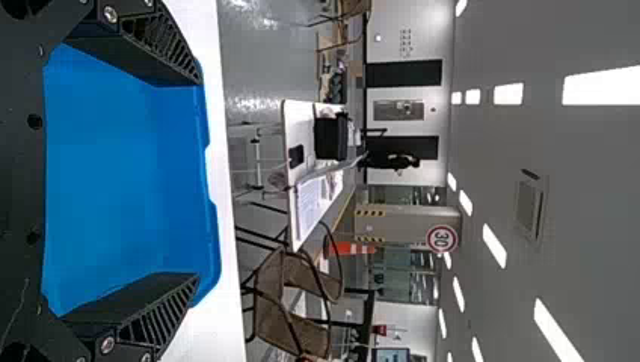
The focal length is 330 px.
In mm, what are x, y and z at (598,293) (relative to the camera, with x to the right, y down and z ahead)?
(2299, 942, 2676)

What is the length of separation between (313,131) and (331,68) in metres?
3.978

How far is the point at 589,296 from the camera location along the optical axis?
2.780 m

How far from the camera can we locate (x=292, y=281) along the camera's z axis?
217.0cm

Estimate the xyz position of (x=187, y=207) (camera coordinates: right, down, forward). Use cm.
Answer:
(-18.8, 3.9, 46.2)

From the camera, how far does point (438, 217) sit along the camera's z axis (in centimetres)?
785.2

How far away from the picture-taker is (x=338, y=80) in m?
5.712

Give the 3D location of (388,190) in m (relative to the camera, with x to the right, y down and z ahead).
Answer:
(1.872, 0.303, 8.980)

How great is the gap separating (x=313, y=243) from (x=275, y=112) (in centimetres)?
209.3

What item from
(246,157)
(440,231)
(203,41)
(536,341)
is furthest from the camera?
(440,231)

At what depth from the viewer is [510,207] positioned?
182.44 inches

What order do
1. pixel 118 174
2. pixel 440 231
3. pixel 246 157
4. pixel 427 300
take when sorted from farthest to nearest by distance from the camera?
pixel 427 300, pixel 440 231, pixel 246 157, pixel 118 174

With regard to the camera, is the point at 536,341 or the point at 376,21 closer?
the point at 536,341

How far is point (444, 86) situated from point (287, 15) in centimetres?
576.4

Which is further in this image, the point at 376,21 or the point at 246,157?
the point at 376,21

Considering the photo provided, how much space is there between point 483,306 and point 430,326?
11.271 feet

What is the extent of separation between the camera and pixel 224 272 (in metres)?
0.654

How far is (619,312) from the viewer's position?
2.431 meters

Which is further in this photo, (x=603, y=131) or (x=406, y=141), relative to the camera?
(x=406, y=141)

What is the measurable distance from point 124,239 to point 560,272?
4009 mm

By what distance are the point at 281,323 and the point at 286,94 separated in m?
2.360

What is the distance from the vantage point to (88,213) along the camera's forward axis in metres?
0.357

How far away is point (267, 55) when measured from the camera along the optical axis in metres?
2.990
